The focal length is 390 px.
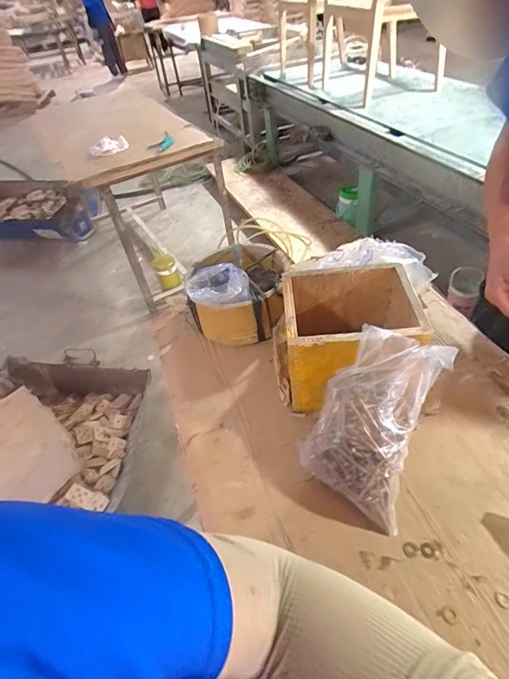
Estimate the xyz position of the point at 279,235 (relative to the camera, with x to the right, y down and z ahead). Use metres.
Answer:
(0.159, -0.664, 2.478)

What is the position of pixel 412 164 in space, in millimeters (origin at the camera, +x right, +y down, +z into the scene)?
(831, -924, 2017)

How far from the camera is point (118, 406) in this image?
167.2cm

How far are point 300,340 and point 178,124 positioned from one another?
1.906 m

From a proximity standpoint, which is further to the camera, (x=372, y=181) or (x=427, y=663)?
(x=372, y=181)

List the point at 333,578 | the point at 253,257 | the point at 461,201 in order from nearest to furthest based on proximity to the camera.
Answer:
1. the point at 333,578
2. the point at 253,257
3. the point at 461,201

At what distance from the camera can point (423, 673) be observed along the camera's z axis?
201mm

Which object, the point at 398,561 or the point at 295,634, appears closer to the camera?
the point at 295,634

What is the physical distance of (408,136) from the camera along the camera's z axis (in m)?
2.005

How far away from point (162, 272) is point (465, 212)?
4.961 ft

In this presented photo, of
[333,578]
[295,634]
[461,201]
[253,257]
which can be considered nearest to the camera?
[295,634]

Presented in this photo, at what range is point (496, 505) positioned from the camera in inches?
21.54

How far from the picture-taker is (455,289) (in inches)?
76.39

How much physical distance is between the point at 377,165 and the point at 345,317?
1.835 m

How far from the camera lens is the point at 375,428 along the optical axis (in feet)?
1.780

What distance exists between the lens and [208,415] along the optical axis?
71.5 centimetres

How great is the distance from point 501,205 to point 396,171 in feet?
5.360

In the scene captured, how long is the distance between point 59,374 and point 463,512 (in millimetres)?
1644

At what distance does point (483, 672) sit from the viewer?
0.206 m

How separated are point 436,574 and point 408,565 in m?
0.034

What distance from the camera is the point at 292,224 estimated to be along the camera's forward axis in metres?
2.636

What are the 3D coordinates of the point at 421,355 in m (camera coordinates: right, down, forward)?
(0.232, 0.021, 0.536)

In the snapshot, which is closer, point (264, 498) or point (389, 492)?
point (389, 492)
